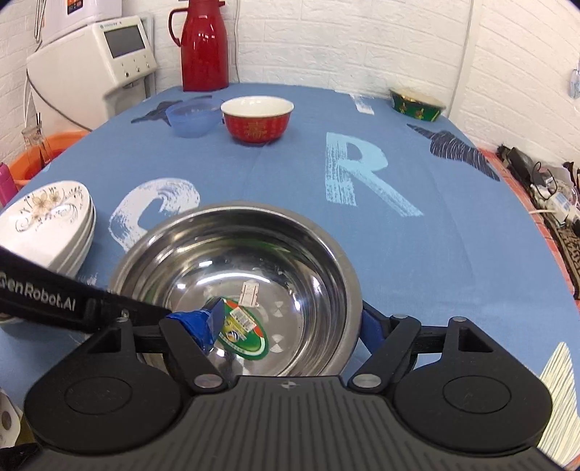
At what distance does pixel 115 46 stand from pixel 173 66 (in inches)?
9.08

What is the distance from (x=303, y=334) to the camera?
148 millimetres

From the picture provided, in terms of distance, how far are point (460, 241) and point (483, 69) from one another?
2.361ft

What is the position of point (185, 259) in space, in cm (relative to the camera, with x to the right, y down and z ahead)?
(-6.8, 1.5, 16.8)

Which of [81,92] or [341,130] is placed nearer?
[341,130]

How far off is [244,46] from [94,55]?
44.2 cm

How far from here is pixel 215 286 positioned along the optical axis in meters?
0.174

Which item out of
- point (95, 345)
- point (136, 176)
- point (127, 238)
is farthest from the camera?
point (136, 176)

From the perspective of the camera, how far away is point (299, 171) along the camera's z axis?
334 millimetres

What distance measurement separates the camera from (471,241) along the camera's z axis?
0.260 m

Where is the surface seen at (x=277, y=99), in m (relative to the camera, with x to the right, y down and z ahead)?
(-0.020, -0.219, 0.395)

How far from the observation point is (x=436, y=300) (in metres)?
0.203

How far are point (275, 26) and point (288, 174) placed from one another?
589 mm

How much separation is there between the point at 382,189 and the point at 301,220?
0.197m

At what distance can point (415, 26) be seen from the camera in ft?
1.733

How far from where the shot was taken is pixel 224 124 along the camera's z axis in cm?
44.4

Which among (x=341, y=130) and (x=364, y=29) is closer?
(x=341, y=130)

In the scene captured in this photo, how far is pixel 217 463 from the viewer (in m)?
0.032

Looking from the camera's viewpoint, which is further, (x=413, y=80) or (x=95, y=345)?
(x=413, y=80)

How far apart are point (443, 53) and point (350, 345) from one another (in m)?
0.850

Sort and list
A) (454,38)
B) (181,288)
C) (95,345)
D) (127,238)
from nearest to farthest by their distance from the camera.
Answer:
(95,345), (181,288), (127,238), (454,38)

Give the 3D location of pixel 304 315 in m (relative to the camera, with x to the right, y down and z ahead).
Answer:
(0.008, 0.047, 0.156)

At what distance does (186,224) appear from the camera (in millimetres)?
163
